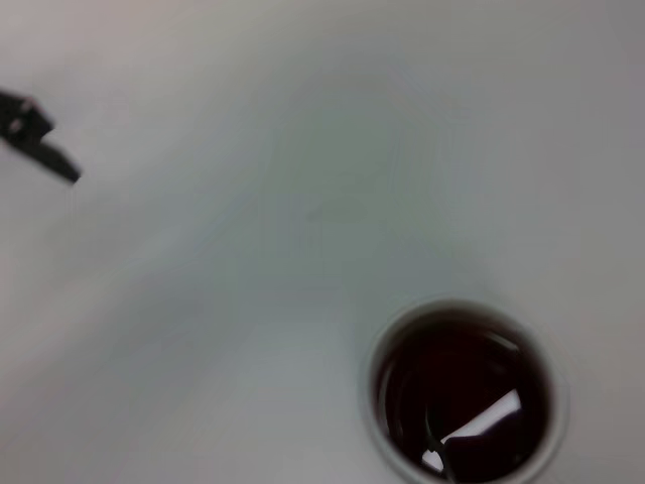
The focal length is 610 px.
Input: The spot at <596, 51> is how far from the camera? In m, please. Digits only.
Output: 0.373
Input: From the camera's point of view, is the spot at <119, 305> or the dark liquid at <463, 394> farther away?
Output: spot at <119, 305>
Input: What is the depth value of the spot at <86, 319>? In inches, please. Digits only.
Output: 14.9
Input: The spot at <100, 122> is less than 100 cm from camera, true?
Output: Yes.
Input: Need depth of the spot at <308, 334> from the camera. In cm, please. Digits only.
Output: 34.9
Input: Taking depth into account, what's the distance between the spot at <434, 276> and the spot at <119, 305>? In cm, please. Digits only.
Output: 19.3
